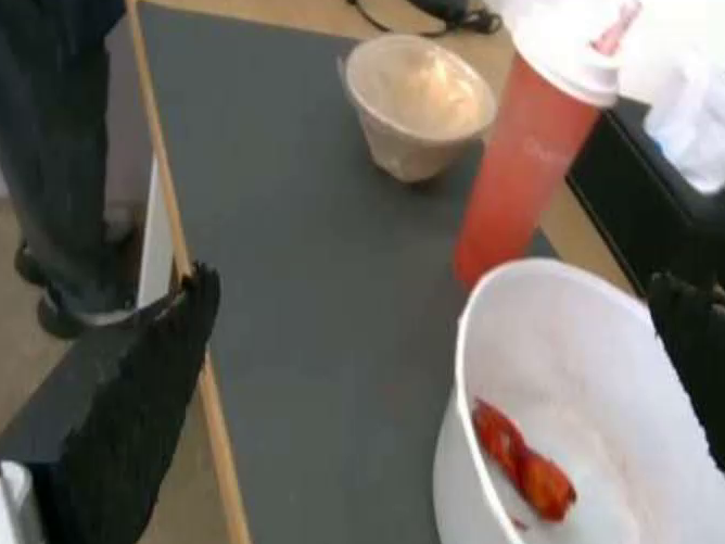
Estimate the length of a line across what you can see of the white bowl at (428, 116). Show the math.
Physical size ≈ 14.9 cm
Opposite edges: (397, 35), (448, 165)
Size in the image = √((448 - 397)² + (165 - 35)²) = 140 px
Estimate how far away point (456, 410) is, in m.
0.306
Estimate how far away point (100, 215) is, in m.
1.122
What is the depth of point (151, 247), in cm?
95.5
